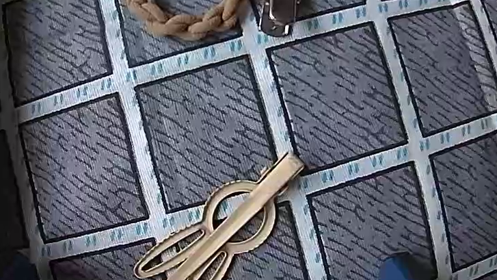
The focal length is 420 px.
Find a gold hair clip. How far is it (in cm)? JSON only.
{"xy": [194, 270], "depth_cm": 11.5}
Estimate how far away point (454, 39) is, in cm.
11.7
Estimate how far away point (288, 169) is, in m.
0.109
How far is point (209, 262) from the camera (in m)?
0.115
